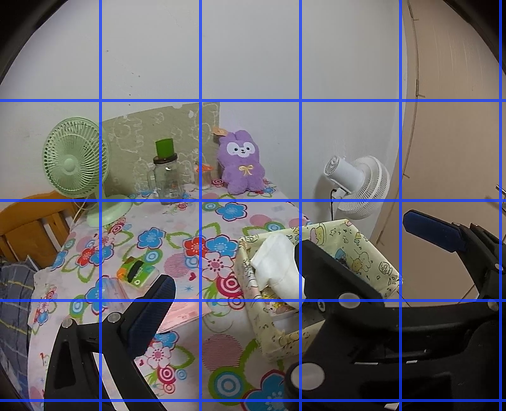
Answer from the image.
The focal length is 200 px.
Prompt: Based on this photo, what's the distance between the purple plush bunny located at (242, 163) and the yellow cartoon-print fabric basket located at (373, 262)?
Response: 45.5 centimeters.

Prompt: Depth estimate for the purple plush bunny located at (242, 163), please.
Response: 57.1 centimeters.

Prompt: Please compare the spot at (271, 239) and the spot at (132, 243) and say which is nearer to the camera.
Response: The spot at (271, 239).

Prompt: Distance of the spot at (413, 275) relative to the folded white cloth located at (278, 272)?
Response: 122.0 centimeters.

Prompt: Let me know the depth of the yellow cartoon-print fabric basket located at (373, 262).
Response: 25.0 centimeters.

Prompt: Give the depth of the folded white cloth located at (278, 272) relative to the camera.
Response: 22.6 centimeters.

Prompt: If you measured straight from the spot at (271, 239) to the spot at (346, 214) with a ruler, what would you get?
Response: 61.6 centimeters.

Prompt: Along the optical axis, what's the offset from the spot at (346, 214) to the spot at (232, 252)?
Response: -36.8 centimeters.

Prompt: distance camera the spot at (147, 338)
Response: 7.2 centimeters.

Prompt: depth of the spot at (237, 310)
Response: 27.8 centimeters.

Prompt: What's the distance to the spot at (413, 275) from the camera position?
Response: 89.6 centimeters.

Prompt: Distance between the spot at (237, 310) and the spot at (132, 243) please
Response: 29.8 centimeters.

